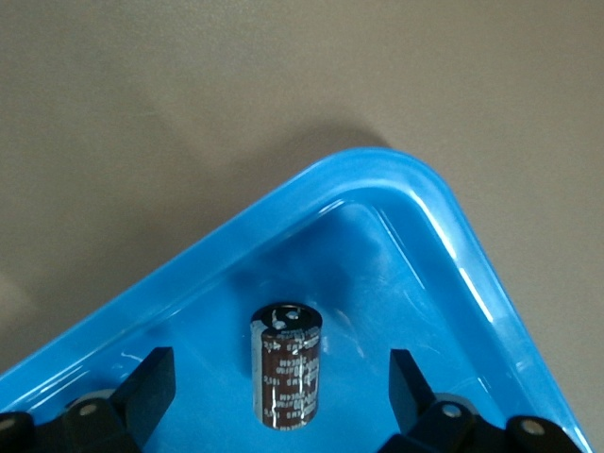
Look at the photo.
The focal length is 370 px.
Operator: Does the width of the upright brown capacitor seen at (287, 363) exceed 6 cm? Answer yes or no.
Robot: no
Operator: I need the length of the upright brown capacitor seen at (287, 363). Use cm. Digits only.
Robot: 5.3
